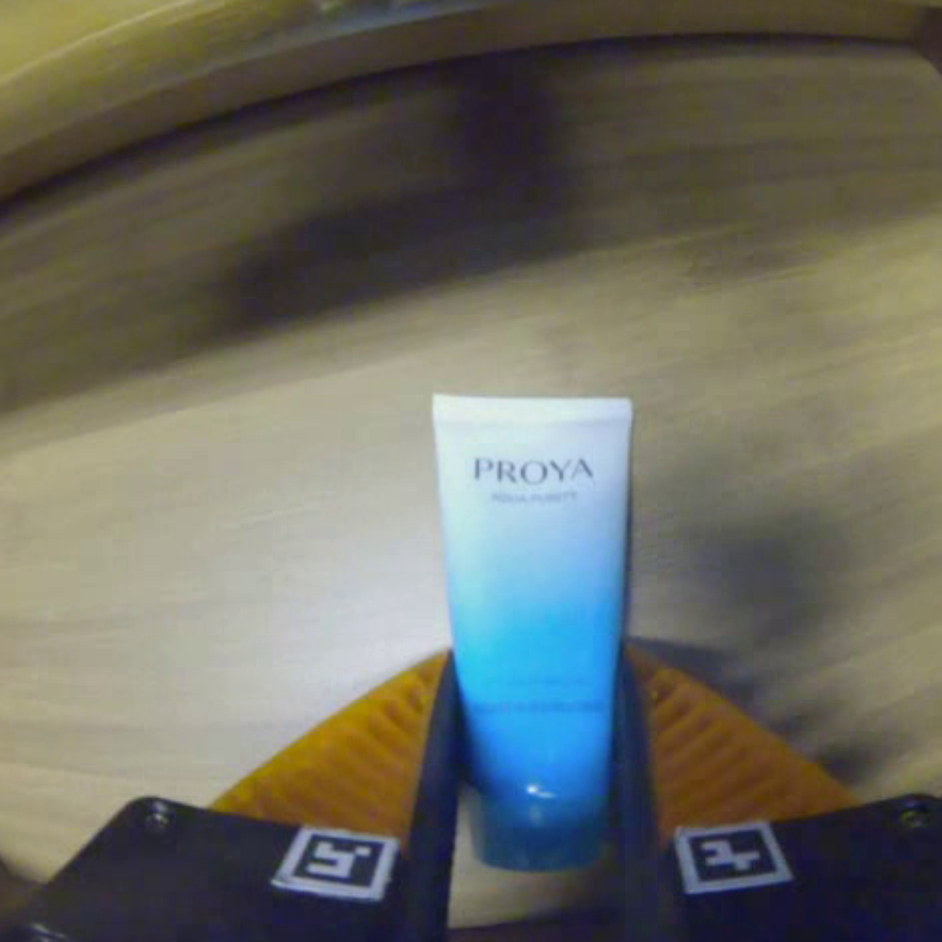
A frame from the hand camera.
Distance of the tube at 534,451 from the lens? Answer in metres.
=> 0.119 metres
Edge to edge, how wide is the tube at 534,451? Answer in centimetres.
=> 3.4 centimetres
